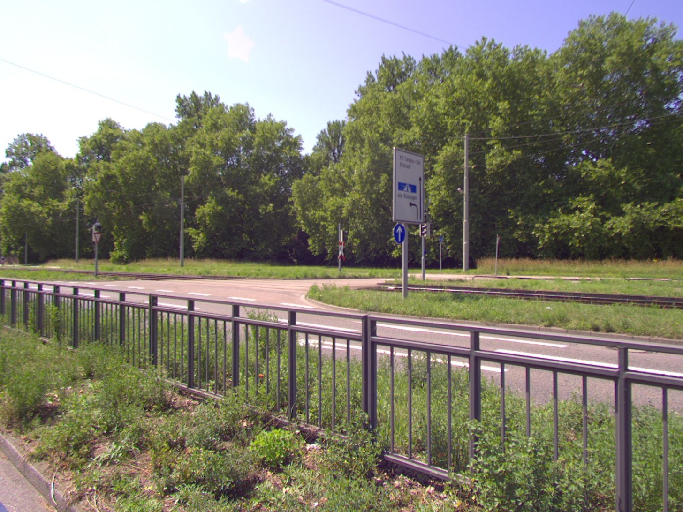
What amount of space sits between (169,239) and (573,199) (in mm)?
50729

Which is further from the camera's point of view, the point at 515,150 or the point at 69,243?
the point at 69,243

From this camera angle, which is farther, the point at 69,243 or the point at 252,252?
the point at 69,243

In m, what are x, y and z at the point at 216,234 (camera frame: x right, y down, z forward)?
(-17.76, -3.01, 66.09)

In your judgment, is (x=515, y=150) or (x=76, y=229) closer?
(x=515, y=150)

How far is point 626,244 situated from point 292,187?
41.8 metres

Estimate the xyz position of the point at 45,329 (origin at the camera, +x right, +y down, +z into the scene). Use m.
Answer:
(-4.66, 1.12, 7.32)

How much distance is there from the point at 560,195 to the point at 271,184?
3618cm

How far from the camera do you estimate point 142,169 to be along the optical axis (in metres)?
64.5

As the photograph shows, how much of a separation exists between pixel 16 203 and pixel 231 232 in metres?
41.7

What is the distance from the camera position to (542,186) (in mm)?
41595

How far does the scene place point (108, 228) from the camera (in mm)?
66990

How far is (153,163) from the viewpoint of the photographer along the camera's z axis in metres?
65.7

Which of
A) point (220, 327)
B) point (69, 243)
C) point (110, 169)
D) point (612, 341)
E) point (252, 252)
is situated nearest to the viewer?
point (612, 341)

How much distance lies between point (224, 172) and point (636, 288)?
191 feet

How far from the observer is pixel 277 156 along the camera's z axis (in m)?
69.1

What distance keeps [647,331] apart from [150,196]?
2656 inches

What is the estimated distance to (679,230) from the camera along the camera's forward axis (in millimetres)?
42705

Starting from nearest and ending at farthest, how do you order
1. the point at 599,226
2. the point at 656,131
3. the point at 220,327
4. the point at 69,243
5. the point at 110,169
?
the point at 220,327 → the point at 599,226 → the point at 656,131 → the point at 110,169 → the point at 69,243

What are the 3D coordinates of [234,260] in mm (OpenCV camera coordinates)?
(-14857, 653, 64431)

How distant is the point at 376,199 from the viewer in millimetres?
49970

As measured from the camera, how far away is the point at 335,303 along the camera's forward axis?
48.4 ft

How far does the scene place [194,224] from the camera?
6502 cm
